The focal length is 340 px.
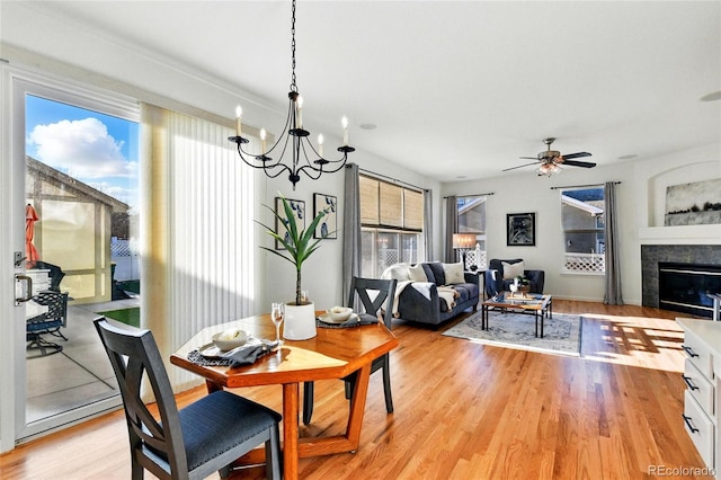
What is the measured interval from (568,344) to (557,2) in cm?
346

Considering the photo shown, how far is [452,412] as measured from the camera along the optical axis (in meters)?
2.41

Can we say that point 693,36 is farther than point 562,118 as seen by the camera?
No

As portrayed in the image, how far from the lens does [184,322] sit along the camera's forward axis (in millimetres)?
2783

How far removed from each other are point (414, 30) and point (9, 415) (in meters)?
3.43

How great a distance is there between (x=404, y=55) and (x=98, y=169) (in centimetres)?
242

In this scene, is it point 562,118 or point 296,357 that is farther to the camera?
point 562,118

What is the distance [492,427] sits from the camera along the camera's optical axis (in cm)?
221

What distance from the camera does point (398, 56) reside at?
2.62m

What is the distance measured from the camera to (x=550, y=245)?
7016mm

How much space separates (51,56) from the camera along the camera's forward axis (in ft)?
6.90

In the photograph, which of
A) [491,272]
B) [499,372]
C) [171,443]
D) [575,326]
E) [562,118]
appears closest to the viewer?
[171,443]

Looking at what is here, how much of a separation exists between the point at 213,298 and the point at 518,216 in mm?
6459

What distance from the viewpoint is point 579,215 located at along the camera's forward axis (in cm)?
685

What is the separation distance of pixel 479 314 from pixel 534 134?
2861 millimetres

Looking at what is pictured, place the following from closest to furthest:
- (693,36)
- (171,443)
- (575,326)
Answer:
1. (171,443)
2. (693,36)
3. (575,326)

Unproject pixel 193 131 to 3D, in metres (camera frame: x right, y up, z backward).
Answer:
(-1.40, 0.91, -2.86)

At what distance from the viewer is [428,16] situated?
2.14 meters

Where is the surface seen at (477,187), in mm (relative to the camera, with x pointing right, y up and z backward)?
(2675, 1202, -7824)

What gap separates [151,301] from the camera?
257cm

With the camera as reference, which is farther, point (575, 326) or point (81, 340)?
point (575, 326)

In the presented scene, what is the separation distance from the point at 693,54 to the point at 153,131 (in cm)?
416

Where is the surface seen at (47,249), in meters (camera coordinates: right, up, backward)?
(-2.03, -0.06, -2.21)
